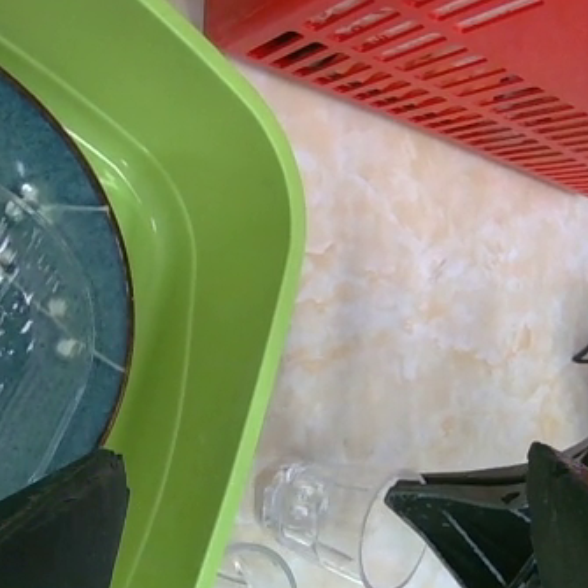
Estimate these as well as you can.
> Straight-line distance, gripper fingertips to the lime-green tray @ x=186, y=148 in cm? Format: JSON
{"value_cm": 18.6}
